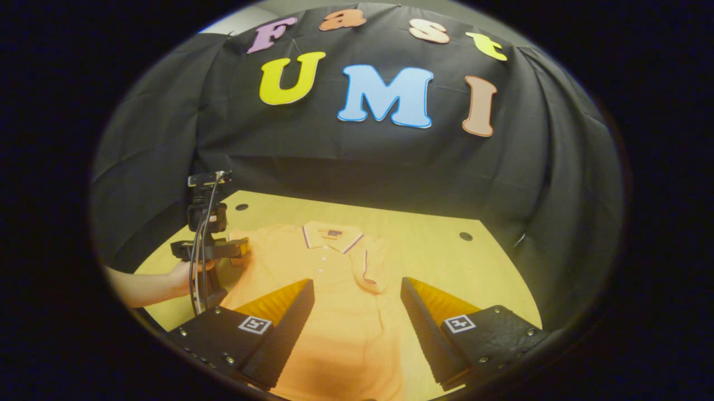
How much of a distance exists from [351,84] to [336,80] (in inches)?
2.54

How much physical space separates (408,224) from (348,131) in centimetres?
42.8

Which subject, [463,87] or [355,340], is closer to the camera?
[355,340]

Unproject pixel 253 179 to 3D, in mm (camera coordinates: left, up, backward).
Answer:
(475, 133, -705)

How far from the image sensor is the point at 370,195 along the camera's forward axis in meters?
0.682

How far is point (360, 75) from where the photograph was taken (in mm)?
488

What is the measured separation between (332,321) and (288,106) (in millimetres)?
774

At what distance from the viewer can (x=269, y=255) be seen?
1.292 ft

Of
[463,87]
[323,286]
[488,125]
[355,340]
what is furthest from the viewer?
[488,125]

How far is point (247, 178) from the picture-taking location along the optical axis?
0.705 meters

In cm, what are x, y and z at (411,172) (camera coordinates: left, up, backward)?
(-19.8, 13.6, -62.9)

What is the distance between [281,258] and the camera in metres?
0.391

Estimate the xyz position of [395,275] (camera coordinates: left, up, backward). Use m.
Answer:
(-0.089, -0.187, -0.383)

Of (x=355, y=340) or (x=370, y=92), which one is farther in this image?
(x=370, y=92)

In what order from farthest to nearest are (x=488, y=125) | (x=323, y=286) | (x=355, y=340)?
1. (x=488, y=125)
2. (x=323, y=286)
3. (x=355, y=340)

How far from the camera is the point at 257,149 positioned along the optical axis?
0.642 meters

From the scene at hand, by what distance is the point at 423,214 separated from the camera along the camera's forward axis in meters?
0.694

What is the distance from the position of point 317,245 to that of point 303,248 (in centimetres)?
3.8

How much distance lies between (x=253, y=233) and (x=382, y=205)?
483 mm

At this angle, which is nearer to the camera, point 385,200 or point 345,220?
point 345,220

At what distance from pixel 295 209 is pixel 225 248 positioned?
0.395 meters

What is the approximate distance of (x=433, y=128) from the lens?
54.4 cm

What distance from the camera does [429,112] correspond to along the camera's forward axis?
0.519 m
